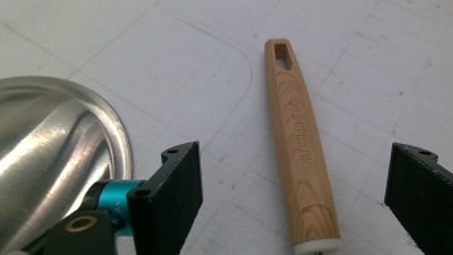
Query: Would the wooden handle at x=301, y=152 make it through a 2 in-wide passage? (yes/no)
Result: yes
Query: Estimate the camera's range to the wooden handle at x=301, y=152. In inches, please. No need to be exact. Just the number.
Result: 5
